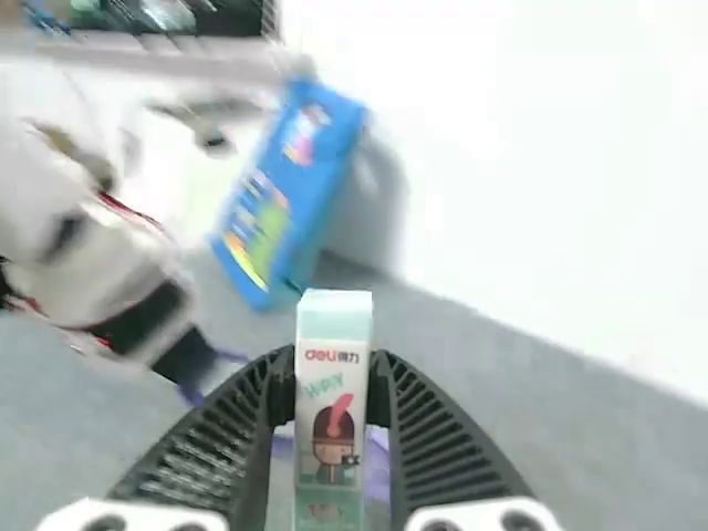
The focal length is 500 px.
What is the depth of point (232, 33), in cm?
80.2
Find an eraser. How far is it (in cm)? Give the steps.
Location: (333, 351)
Edge pixels: (296, 409), (365, 412)
Apparent span = √((365 - 296)² + (412 - 409)²) = 69 px
True span ≈ 1.7 cm
Distance from the camera = focal length × true span / apparent span = 500 × 1.7 / 69 = 12.3 cm
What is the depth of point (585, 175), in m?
0.474
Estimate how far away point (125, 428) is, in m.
0.426
